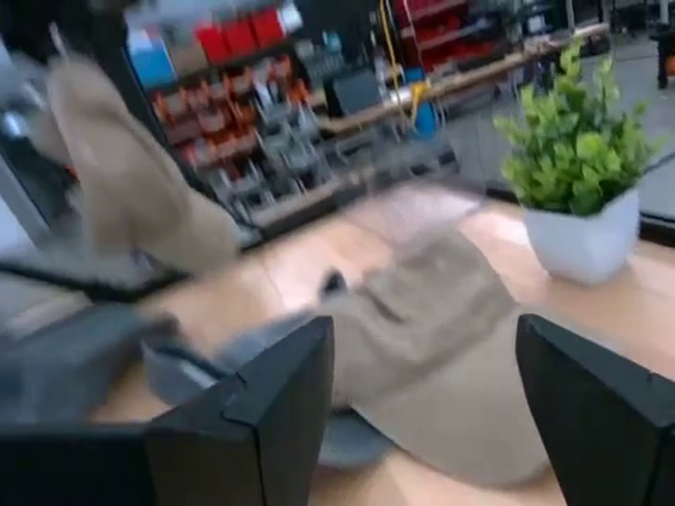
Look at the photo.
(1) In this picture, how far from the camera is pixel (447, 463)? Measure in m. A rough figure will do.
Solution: 0.25 m.
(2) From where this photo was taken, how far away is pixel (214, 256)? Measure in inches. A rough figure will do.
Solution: 20 in.
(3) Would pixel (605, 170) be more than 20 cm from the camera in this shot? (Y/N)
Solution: Y.
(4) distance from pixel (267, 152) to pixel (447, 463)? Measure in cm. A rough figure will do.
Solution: 227 cm.
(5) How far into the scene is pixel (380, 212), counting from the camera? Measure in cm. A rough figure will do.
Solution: 67 cm.
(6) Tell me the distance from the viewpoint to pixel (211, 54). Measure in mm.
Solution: 2218 mm.
